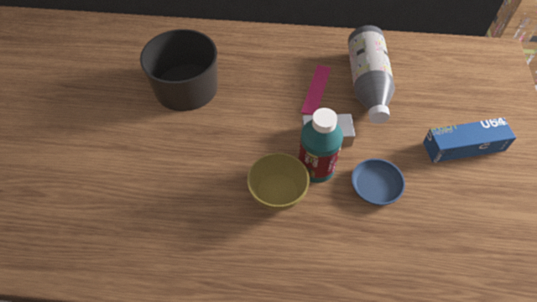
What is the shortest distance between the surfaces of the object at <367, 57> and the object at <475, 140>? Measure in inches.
2.4 inches.
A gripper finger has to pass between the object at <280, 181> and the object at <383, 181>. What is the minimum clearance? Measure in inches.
2.7 inches.
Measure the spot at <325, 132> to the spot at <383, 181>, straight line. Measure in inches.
5.5 inches.
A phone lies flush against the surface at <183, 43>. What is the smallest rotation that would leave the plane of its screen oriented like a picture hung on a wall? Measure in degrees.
4°.
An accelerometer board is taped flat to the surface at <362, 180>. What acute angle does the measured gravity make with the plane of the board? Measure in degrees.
90°.
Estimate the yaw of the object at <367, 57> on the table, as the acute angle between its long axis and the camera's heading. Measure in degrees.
0°.
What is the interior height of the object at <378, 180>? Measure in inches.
0.5 inches.
